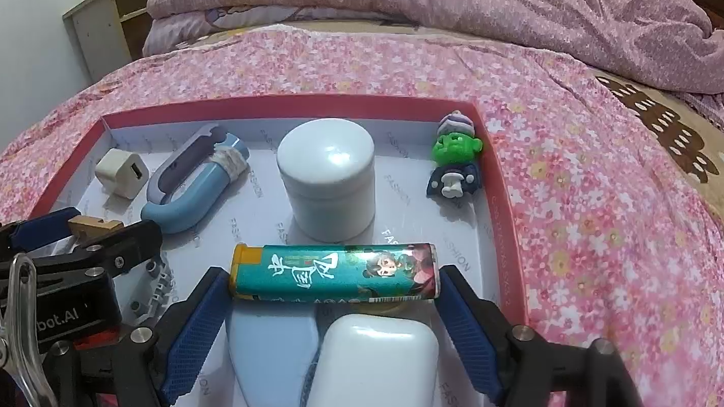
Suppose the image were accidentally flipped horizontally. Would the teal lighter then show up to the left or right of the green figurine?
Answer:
Right
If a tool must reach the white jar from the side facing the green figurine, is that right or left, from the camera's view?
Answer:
Right
